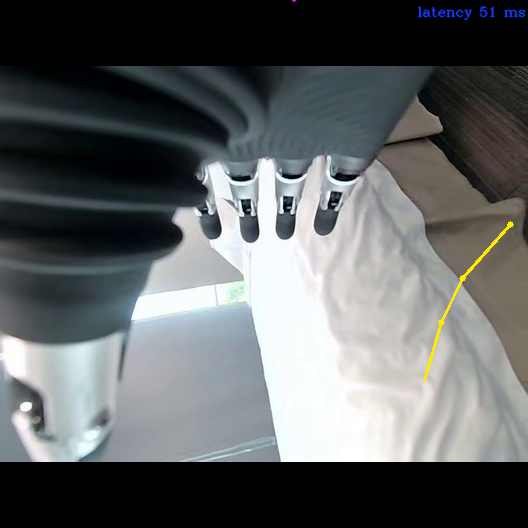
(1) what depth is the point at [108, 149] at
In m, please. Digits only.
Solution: 0.054
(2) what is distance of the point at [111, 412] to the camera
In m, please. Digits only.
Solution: 0.137
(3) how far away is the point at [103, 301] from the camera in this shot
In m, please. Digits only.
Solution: 0.076
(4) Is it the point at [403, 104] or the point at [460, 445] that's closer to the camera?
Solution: point at [403, 104]
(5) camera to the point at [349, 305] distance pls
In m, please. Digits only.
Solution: 0.383
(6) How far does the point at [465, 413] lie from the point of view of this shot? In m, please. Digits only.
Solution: 0.289
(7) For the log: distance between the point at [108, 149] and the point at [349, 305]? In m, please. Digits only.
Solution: 0.378
